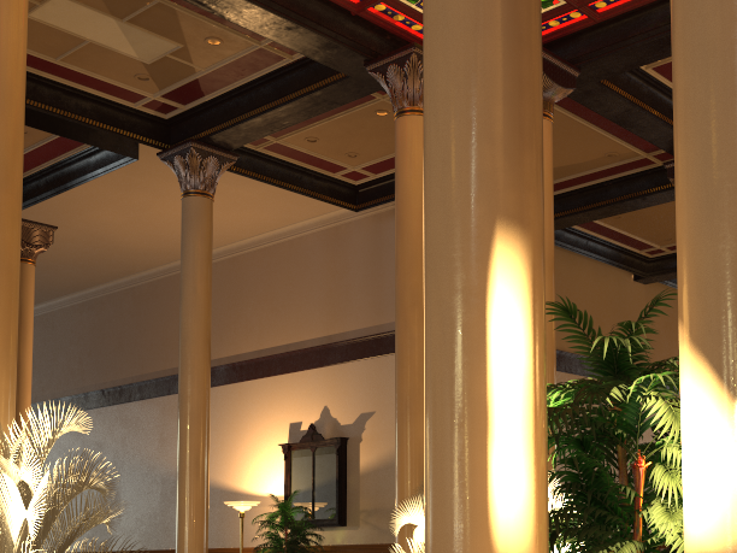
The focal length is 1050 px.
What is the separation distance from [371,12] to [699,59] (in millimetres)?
8009

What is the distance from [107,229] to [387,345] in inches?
202

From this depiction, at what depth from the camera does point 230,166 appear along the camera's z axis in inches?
532

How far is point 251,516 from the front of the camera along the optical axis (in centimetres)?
1657

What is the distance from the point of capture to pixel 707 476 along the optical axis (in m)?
2.24

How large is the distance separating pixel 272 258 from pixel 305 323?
1.42 m

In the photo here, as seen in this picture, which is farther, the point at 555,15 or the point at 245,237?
the point at 245,237

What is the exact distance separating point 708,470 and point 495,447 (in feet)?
2.20

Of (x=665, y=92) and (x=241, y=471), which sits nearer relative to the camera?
(x=665, y=92)

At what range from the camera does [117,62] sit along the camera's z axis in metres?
11.5

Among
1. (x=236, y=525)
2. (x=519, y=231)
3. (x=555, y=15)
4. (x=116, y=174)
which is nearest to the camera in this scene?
(x=519, y=231)

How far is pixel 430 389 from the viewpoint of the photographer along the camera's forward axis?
2.91m

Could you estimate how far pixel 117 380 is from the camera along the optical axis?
65.4 feet

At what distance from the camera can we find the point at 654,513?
314 centimetres

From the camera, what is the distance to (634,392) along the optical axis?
318cm

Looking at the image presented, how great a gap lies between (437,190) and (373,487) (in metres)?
12.1

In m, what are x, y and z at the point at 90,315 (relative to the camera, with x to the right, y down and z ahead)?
(-5.23, 0.80, 20.95)

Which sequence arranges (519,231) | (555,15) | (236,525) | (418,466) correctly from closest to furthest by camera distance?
1. (519,231)
2. (418,466)
3. (555,15)
4. (236,525)

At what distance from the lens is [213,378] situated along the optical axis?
17832mm

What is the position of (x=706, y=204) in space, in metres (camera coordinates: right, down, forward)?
(0.77, -0.17, 2.39)

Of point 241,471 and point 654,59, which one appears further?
point 241,471

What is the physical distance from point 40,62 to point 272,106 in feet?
7.52

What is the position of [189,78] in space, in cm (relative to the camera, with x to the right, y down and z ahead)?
(-185, -200, 1174)
